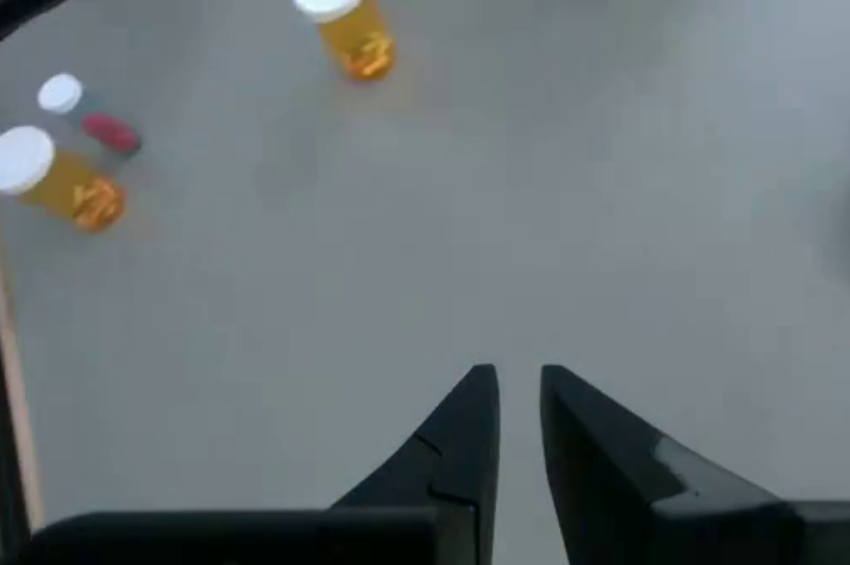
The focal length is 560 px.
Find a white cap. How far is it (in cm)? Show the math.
Location: (17, 159)
Endpoints: (1, 192), (34, 127)
Span in the image = sqrt((34 - 1)**2 + (192 - 127)**2) = 73 px
Actual span ~ 4.5 cm
Depth = focal length * actual span / span in the image = 560 * 4.5 / 73 = 34.5 cm
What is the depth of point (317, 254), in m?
0.344
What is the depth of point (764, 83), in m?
0.315
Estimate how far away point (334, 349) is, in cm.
32.1
